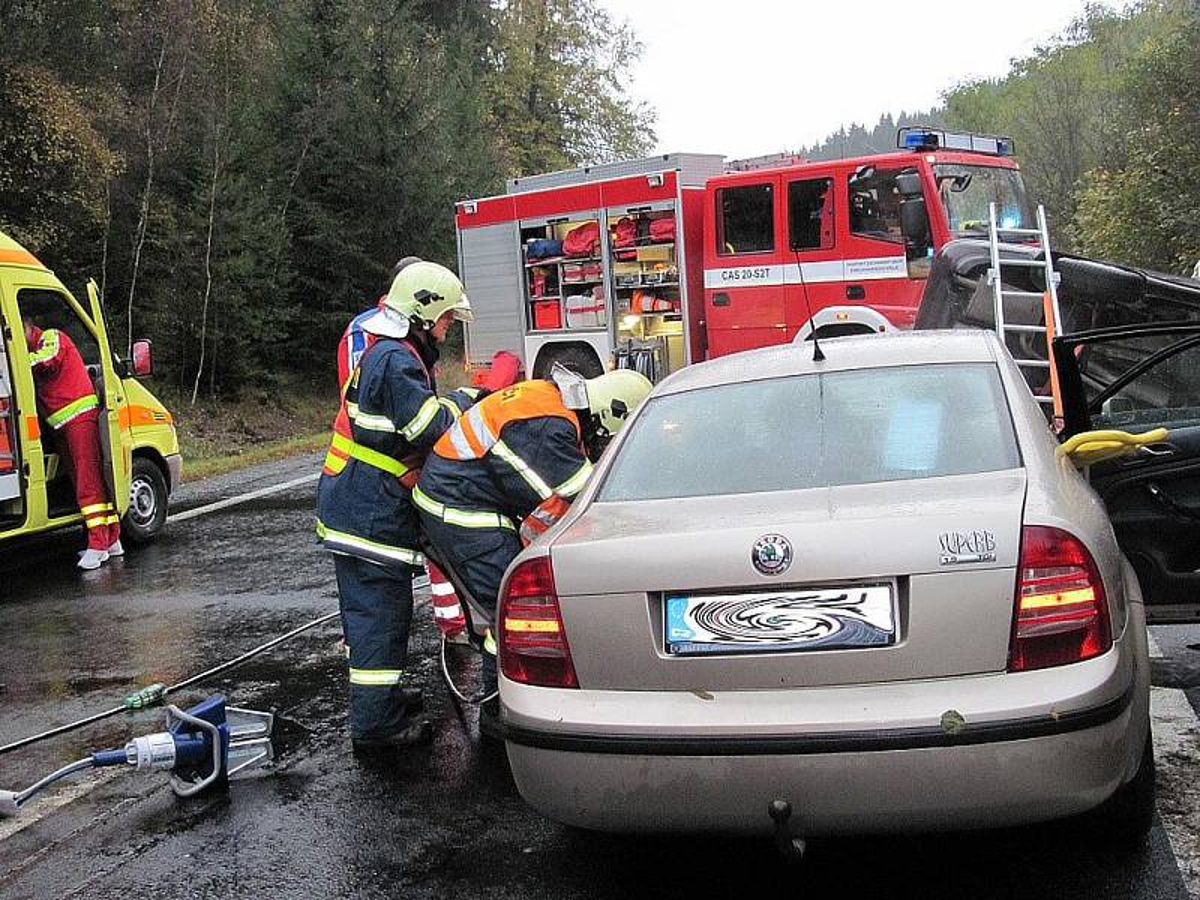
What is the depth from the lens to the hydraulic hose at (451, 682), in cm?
545.7
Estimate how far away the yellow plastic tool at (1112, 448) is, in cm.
407.0
